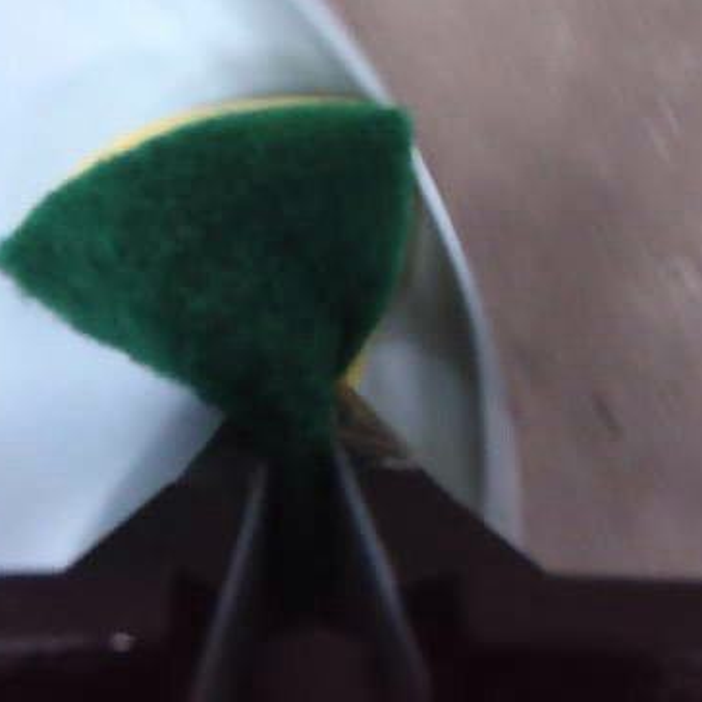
Input: With the gripper opened to 10 centimetres, will the sponge near [230, 249] fit between the fingers?
Output: yes
